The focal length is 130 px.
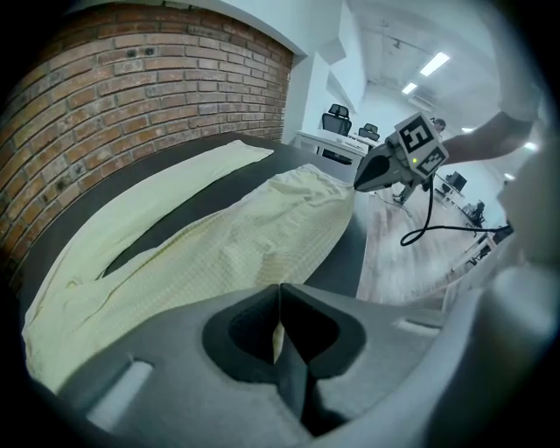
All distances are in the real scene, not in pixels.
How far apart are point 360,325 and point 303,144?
49.64 inches

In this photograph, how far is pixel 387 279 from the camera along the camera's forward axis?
0.99 metres

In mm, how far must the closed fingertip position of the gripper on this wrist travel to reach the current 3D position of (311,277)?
68

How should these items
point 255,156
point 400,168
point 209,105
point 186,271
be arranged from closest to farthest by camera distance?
point 186,271 < point 400,168 < point 255,156 < point 209,105

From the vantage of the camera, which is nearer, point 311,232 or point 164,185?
point 311,232

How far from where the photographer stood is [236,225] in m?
0.21

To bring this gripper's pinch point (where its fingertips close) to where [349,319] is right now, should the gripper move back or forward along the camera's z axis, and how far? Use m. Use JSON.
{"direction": "back", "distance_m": 0.057}

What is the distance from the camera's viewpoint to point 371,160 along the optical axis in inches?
9.58

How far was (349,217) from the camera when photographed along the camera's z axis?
264mm

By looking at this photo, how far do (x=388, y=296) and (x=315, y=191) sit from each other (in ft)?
4.12

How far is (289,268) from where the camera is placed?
0.559 feet

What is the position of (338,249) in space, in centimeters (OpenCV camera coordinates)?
(9.3, 4.7, 20.4)

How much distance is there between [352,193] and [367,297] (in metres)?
1.02

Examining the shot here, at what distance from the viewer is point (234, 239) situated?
0.618 ft

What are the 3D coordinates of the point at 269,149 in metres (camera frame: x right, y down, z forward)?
(-0.046, -0.295, 0.509)

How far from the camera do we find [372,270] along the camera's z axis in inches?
41.41

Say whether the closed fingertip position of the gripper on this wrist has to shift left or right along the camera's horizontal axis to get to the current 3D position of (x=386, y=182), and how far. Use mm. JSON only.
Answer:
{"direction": "right", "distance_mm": 200}

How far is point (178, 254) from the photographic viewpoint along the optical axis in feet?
0.51

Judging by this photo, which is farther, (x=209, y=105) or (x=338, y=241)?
(x=209, y=105)

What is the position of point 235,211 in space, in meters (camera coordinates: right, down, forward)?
(-0.079, -0.017, 0.226)

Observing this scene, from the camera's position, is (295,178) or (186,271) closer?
(186,271)

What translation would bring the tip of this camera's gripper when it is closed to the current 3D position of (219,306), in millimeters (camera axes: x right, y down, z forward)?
(-45, -2, -43)

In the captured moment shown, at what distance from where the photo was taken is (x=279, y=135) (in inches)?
45.96

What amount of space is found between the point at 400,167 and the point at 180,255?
1.309 ft

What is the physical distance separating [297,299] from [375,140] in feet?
13.13

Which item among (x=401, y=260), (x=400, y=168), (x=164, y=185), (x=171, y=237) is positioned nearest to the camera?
(x=171, y=237)

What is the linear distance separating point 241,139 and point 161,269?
65.1cm
